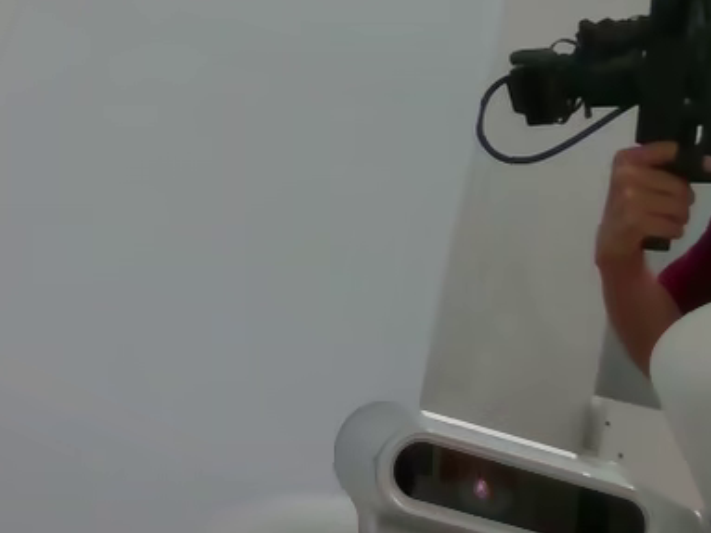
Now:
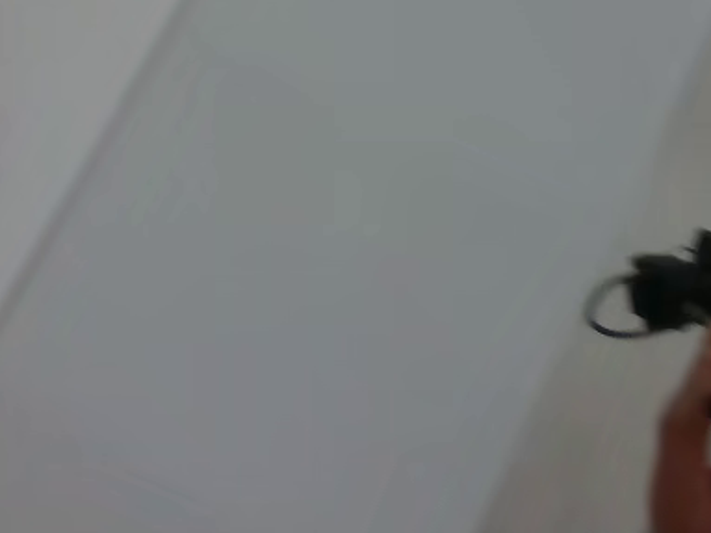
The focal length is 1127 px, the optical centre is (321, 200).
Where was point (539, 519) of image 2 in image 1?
[504, 352]
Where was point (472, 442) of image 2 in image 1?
[400, 316]
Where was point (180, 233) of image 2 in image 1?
[56, 182]
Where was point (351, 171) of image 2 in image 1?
[216, 77]
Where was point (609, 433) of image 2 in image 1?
[553, 255]
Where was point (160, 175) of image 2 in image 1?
[19, 128]
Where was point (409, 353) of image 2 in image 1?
[318, 245]
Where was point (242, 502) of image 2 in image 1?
[187, 431]
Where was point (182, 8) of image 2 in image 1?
out of view
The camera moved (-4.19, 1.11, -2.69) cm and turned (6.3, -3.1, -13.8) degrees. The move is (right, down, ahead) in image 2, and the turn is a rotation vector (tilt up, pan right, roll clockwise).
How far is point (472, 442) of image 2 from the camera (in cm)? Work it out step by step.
Same point in image 1: (400, 316)
Lens distortion: small
Without the rotation = (400, 316) rotated by (-6.3, 3.1, 13.8) degrees = (417, 466)
Disparity in x = 417 - 472 = -55 px
Pixels from centre = 417 - 321 = 96 px
Depth = (focal length × move right - pixels from centre × move ahead) / disparity = (1127 × (-4.19) - 96 × (-2.69)) / (-55) = (-4722.13 - (-258.24)) / (-55) = -4463.89 / (-55) = 81.2 cm
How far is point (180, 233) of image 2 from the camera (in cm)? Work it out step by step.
Same point in image 1: (56, 182)
Lens distortion: small
Without the rotation = (56, 182) rotated by (-6.3, 3.1, 13.8) degrees = (116, 250)
Disparity in x = 116 - 180 = -64 px
Pixels from centre = 116 - 321 = -205 px
Depth = (focal length × move right - pixels from centre × move ahead) / disparity = (1127 × (-4.19) - (-205) × (-2.69)) / (-64) = (-4722.13 - 551.45) / (-64) = -5273.58 / (-64) = 82.4 cm
